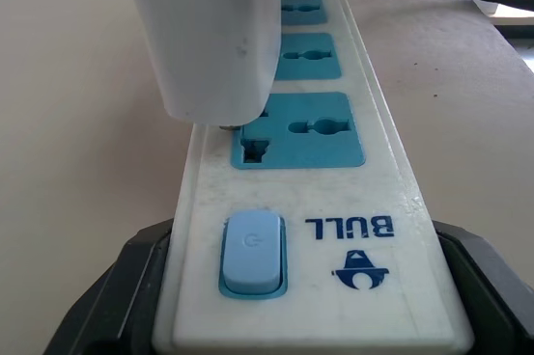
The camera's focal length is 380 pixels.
Does the width of the pale blue switch exceed 2.1 centimeters?
Answer:
No.
Down or up in the picture: which way must the pale blue switch go to end up at the charger?
Answer:
Up.
